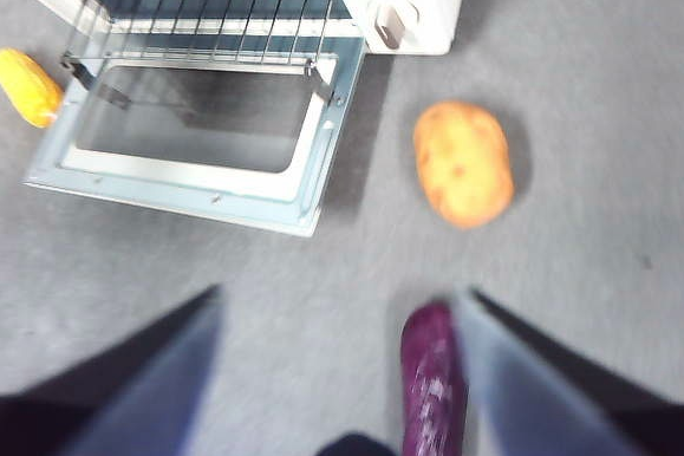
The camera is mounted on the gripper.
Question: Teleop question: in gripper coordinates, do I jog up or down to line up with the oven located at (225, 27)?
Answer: up

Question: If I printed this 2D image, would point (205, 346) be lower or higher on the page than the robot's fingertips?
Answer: lower

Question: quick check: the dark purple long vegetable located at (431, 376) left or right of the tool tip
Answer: right

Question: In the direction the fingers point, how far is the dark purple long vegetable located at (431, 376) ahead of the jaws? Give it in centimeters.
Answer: 14.5 centimeters

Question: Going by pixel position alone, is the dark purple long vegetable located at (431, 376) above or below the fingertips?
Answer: below

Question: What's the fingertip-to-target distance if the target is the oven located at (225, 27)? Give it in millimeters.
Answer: 384 millimeters

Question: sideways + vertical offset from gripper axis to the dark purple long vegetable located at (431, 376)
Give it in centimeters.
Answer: 5.1 centimeters right / 14.7 centimeters down

